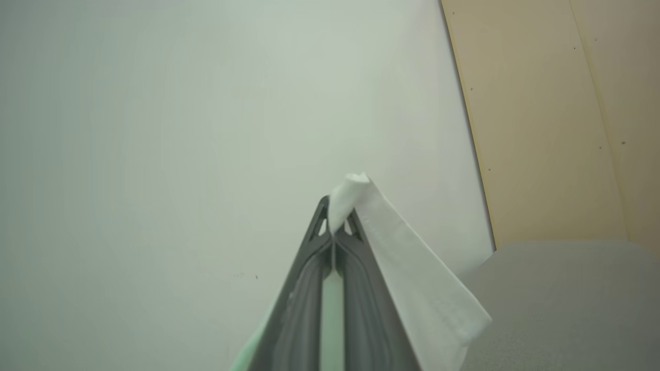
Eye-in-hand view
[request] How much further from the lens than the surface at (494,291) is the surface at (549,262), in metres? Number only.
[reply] 0.114
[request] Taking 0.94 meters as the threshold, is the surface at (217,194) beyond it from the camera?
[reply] No.
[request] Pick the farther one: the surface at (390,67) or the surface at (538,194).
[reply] surface at (538,194)
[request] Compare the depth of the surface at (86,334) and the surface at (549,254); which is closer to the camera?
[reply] surface at (86,334)
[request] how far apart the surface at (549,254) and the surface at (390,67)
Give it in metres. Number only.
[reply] 0.943
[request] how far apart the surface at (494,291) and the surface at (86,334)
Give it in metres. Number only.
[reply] 0.948
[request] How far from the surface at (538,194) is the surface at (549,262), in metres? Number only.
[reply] 0.420
